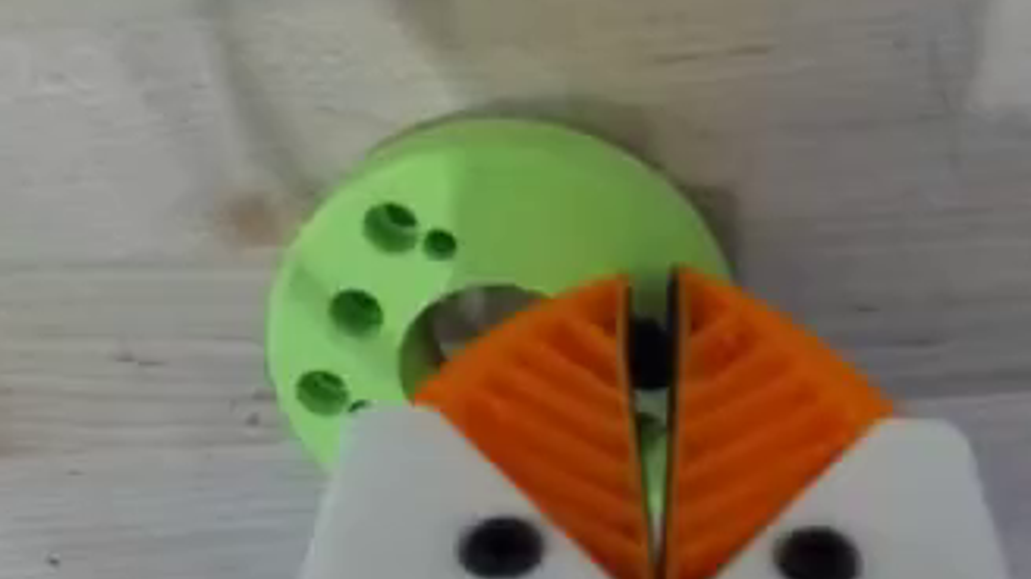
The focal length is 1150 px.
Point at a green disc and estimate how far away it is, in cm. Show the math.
Location: (485, 206)
Edges: (269, 346), (644, 167)
Span in the image = √((644 - 269)² + (346 - 167)²) = 416 px
Actual span ≈ 7.5 cm
Depth = focal length × actual span / span in the image = 1150 × 7.5 / 416 = 20.7 cm
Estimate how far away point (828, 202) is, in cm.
21.7
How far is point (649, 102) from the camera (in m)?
0.21
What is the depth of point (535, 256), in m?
0.20
